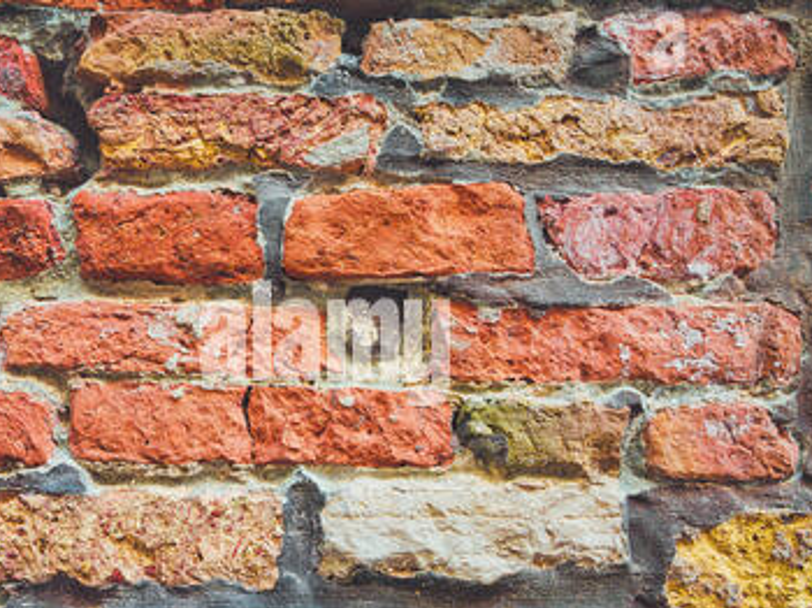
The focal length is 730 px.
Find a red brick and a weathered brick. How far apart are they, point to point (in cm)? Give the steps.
Red brick: pixel (627, 342), depth ≈ 43.7 cm
Weathered brick: pixel (89, 541), depth ≈ 43.7 cm
Offset in the image plane ≈ 34.3 cm
Depth offset = 43.7 - 43.7 = 0.0 cm
Straight-line distance = sqrt(offset in the image plane^2 + depth offset^2) = sqrt(34.3^2 + 0.0^2) = 34.3 cm
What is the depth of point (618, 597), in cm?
43.7
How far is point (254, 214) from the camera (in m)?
0.443
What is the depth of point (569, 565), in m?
0.435
